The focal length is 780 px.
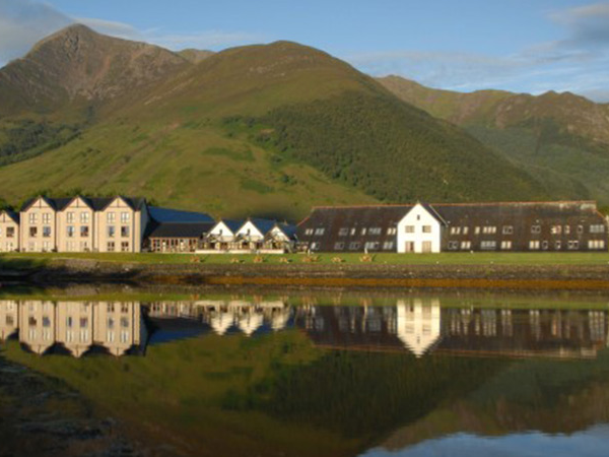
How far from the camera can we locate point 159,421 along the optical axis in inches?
773

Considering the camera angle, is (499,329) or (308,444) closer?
(308,444)

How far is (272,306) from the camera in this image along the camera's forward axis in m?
52.6

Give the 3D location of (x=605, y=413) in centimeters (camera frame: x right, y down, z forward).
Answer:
(812, 501, 2172)

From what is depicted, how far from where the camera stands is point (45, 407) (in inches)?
803

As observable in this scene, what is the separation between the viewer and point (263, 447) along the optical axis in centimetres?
1759

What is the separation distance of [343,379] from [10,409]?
10.6 m

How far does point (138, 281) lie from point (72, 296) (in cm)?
1782

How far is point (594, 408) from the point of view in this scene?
877 inches

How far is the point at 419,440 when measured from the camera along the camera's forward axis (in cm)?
1879

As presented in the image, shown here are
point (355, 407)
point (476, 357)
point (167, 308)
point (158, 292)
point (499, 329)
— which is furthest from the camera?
point (158, 292)

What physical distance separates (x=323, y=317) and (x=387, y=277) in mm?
26829

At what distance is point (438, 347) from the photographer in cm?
3281

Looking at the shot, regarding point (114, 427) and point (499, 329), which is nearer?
point (114, 427)

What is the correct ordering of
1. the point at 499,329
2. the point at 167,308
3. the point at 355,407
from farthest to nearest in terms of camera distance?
the point at 167,308
the point at 499,329
the point at 355,407

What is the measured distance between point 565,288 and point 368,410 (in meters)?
48.1

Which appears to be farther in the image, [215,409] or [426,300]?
[426,300]

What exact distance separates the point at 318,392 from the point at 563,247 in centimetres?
6013

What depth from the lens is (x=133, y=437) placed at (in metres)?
17.9

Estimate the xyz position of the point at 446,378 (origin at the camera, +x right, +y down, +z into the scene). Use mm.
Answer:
(4643, 4927, 26097)

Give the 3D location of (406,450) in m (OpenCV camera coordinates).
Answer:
(2.30, 5.02, 17.91)

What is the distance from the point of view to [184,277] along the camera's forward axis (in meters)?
76.7

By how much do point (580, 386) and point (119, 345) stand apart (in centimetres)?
1796
